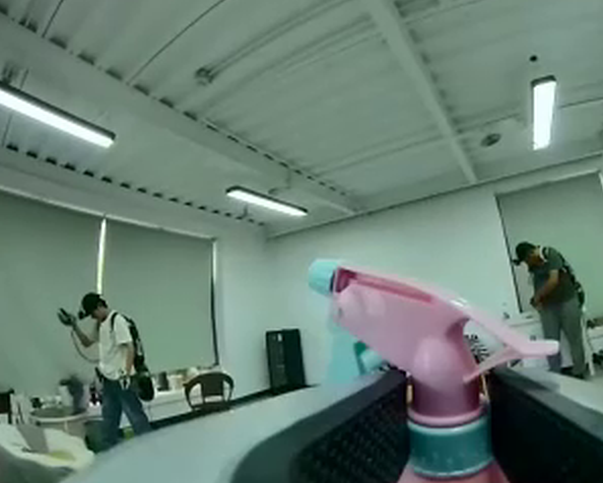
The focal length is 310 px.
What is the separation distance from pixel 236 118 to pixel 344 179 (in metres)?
1.76

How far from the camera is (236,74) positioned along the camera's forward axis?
7.461 feet

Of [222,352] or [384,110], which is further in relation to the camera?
[222,352]

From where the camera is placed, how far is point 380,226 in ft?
15.52

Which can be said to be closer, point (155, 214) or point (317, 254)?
point (155, 214)

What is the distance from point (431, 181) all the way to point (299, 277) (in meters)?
2.79

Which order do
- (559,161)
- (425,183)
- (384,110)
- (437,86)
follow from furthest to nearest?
(425,183) > (559,161) > (384,110) > (437,86)

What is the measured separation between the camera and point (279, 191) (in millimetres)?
4527

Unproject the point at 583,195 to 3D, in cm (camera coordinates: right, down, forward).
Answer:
(373.3, -63.2, 292.2)

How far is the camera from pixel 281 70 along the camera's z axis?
2.21 meters

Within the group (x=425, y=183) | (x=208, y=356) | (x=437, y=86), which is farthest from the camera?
(x=208, y=356)

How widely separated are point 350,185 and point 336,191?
0.24 metres

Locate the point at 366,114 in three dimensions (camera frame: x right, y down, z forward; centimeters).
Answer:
(53.6, -117.5, 269.0)

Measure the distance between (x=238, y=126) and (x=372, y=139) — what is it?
132.6 cm

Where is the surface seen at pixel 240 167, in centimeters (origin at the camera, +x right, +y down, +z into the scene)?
(-64.0, -74.2, 328.8)

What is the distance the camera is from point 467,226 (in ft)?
12.71

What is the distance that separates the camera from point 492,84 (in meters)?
2.07

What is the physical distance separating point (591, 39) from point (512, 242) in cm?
286.8

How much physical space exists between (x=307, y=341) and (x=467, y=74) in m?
4.62

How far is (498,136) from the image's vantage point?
2.31m

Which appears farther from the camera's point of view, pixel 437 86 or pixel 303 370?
pixel 303 370

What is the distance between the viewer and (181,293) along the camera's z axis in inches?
191.19

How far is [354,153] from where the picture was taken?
3.39 metres
